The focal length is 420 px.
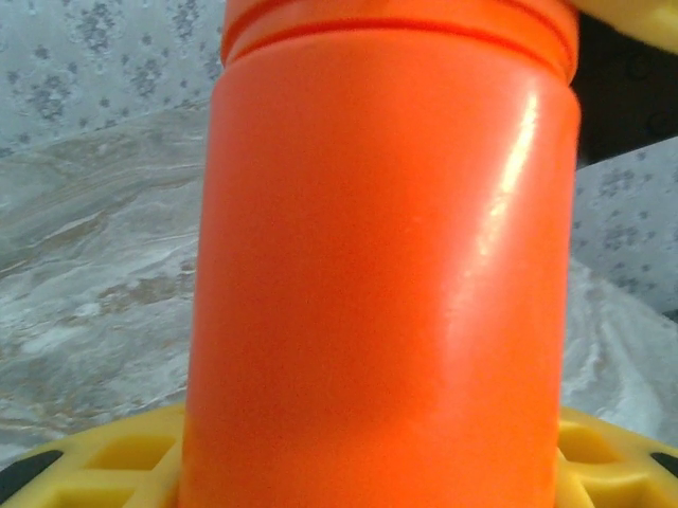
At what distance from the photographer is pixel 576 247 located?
2.159 ft

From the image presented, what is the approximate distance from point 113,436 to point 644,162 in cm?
68.1

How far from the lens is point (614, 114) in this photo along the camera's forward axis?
0.11 metres

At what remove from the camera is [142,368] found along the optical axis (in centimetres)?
30.2

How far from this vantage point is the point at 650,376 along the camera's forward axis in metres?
0.48

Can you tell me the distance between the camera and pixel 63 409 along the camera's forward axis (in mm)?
268

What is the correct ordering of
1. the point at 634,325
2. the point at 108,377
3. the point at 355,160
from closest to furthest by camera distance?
the point at 355,160, the point at 108,377, the point at 634,325

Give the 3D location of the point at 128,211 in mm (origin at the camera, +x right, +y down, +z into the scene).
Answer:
(-207, -42, 398)

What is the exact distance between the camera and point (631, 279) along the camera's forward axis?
2.092 feet

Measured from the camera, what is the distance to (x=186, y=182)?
0.45 meters

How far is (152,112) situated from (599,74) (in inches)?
21.84

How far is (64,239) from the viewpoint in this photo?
0.35 meters

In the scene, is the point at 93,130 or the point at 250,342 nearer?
the point at 250,342

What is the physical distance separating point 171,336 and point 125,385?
0.161ft

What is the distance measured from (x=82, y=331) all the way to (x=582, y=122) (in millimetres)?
337

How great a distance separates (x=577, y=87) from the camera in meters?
0.11

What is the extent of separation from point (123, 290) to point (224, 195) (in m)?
0.33

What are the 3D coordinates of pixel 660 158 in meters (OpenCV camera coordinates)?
(0.421, -0.128, 0.547)

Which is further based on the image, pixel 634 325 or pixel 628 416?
pixel 634 325

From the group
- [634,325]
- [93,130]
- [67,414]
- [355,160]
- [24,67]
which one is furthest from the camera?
[634,325]

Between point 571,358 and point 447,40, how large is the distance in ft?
1.62

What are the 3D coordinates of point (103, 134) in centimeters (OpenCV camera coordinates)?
(-26.9, -13.4, 45.9)

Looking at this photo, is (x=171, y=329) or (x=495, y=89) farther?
(x=171, y=329)
